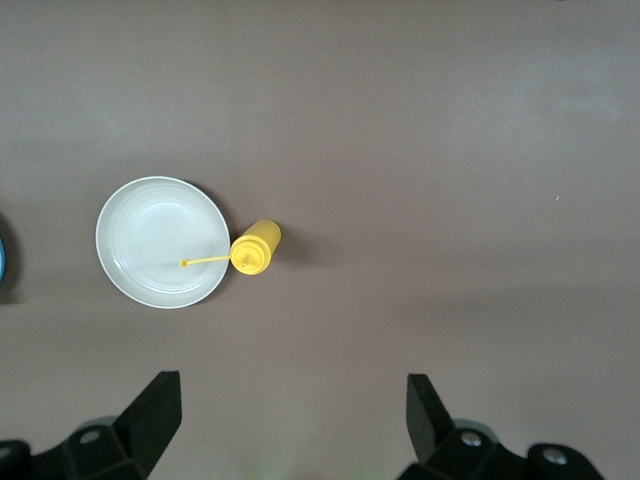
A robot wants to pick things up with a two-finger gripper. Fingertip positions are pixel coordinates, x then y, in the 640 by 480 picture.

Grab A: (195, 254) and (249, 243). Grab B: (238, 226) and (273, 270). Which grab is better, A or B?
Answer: B

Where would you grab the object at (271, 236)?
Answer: [[230, 233], [275, 269]]

